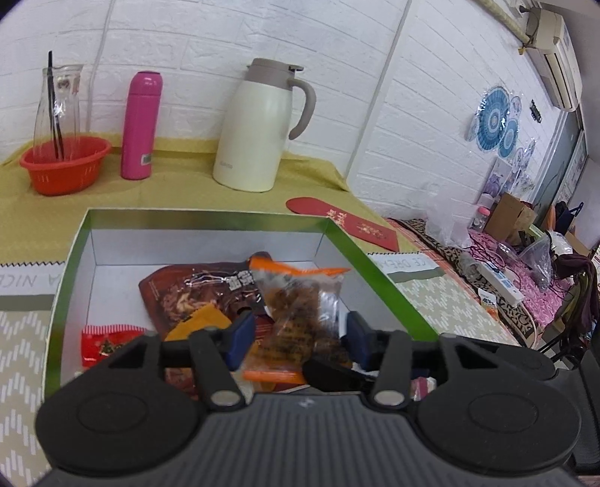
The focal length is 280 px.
<question>Are the camera and the surface at <129, 264> separated by more than 5 in? Answer yes or no.</question>
<answer>yes</answer>
<question>Estimate the camera's range to the surface at <402, 306>. Answer in inches.</question>
<answer>9.7 in</answer>
<question>please estimate depth for the surface at <420, 123>
Answer in inches.</question>
<answer>30.6 in</answer>
<question>If I'm looking through this camera, how far away is the surface at <203, 180>, in inches?</question>
<answer>20.2 in</answer>
<question>What is the Euclidean distance between the surface at <203, 180> and the surface at <420, 123>, in inches?</question>
<answer>26.6 in</answer>
<question>Depth estimate for the surface at <282, 288>, please. Answer in inches.</question>
<answer>5.7 in</answer>
